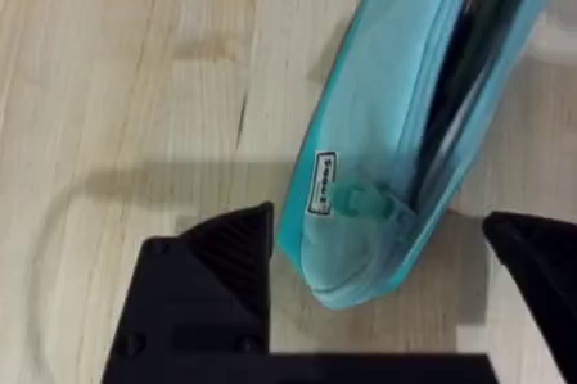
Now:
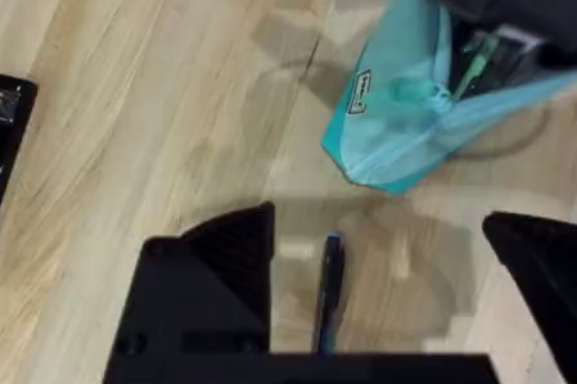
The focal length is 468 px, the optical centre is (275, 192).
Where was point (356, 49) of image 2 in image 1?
[298, 100]
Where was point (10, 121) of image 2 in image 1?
out of view
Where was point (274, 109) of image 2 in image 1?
[204, 203]
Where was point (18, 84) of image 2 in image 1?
out of view
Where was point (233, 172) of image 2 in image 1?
hidden
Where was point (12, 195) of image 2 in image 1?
out of view
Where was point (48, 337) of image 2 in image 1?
out of view
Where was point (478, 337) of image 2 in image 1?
out of view
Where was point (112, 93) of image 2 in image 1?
out of view
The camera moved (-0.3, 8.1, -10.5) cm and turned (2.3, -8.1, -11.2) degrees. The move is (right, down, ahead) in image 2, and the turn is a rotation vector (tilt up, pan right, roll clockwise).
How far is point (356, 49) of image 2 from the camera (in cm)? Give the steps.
In image 1: (298, 100)
Lens distortion: small
Without the rotation = (298, 100) rotated by (-2.3, 8.1, 11.2) degrees = (380, 130)
Parallax in y = 130 − 49 = 81 px
Pixels from centre = 130 − 192 = -62 px
Depth = (focal length × move down − pixels from centre × move ahead) / parallax = (468 × 8.1 − (-62) × (-10.5)) / 81 = (3790.8 − 651) / 81 = 3139.8 / 81 = 38.8 cm
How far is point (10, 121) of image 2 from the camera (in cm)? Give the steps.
In image 1: out of view, so can't triangulate
Depth by eye ≈ 38.6 cm
